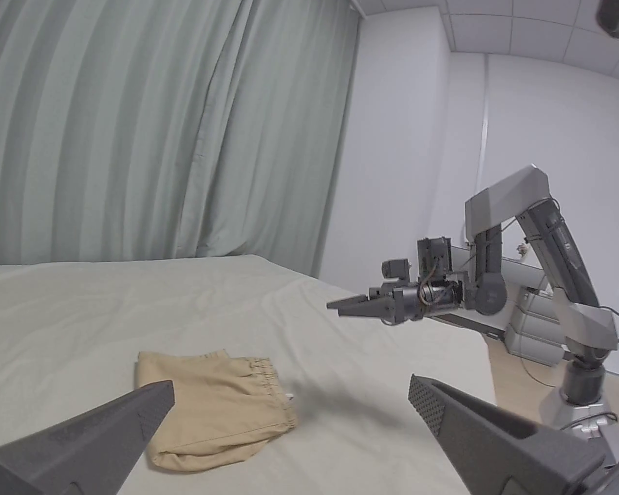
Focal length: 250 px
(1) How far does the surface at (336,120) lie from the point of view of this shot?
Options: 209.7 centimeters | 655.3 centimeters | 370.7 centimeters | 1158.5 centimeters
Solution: 209.7 centimeters
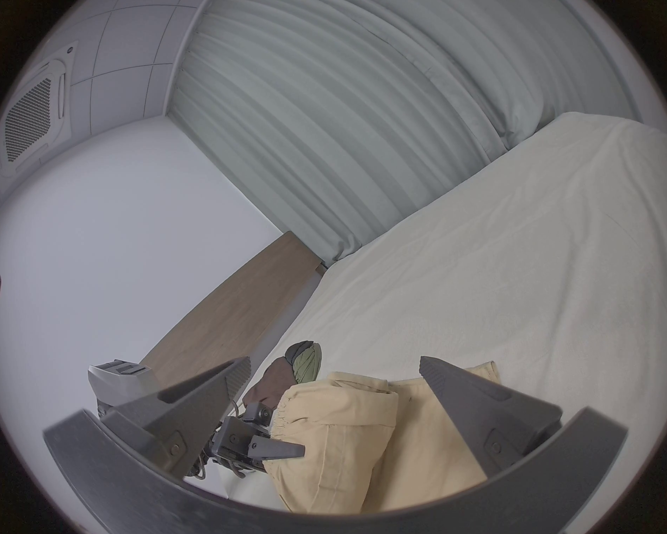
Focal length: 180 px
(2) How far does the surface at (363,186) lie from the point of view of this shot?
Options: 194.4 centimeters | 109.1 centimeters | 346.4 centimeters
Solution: 109.1 centimeters
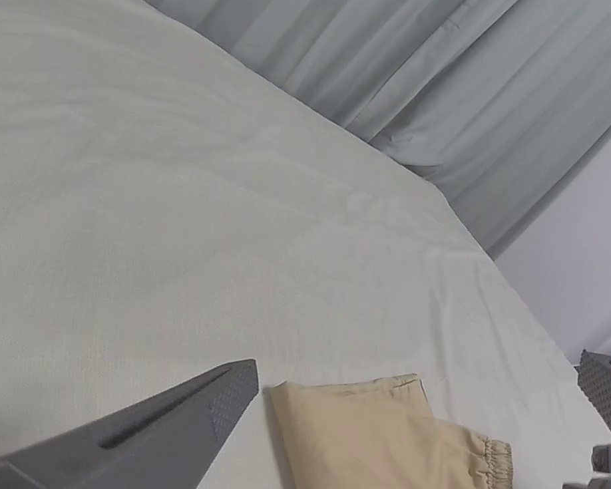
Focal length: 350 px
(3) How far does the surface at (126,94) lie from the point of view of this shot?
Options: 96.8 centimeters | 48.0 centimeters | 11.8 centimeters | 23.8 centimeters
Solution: 48.0 centimeters
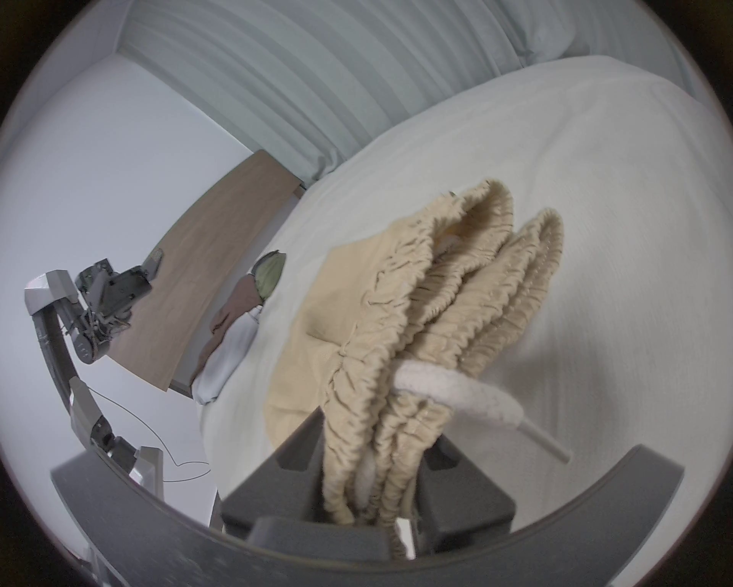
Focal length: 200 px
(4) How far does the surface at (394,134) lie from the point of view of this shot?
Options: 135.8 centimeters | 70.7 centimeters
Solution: 70.7 centimeters
